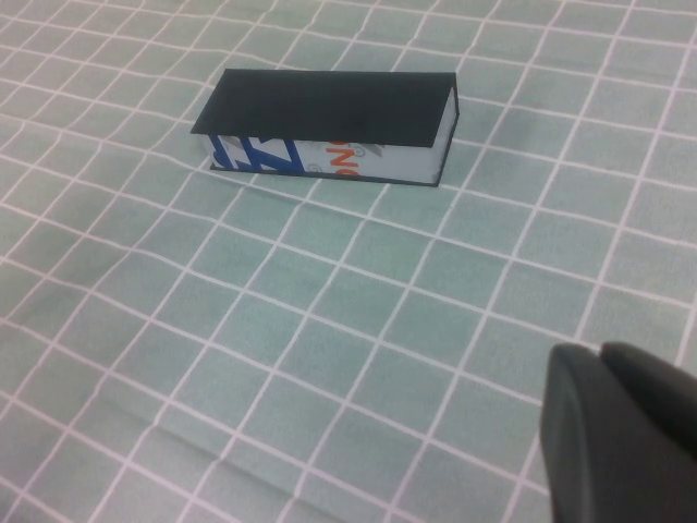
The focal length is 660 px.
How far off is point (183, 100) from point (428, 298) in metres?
0.289

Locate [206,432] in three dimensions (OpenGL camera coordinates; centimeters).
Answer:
(-7.6, -8.5, -36.3)

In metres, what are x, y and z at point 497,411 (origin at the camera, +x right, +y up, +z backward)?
(0.077, -0.069, -0.337)

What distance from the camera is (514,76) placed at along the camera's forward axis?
48.7cm

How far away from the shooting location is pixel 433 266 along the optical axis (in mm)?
396

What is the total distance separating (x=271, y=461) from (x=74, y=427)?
0.122 meters

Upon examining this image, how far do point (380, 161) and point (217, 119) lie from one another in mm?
121

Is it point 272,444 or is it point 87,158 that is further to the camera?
point 87,158

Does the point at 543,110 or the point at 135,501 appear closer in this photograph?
the point at 135,501

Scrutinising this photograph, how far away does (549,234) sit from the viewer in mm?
394

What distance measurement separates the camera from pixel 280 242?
430 millimetres

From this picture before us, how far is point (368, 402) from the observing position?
353mm

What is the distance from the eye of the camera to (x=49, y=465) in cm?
36.9

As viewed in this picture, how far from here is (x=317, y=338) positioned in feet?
1.254

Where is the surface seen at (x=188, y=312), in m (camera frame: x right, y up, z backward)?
(-0.098, -0.023, -0.412)

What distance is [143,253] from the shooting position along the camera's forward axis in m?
0.449

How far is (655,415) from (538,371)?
27.9 centimetres

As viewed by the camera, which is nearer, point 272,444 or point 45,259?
point 272,444

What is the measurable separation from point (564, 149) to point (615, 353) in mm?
354

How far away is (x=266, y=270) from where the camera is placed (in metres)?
0.419

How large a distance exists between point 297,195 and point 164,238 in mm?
95
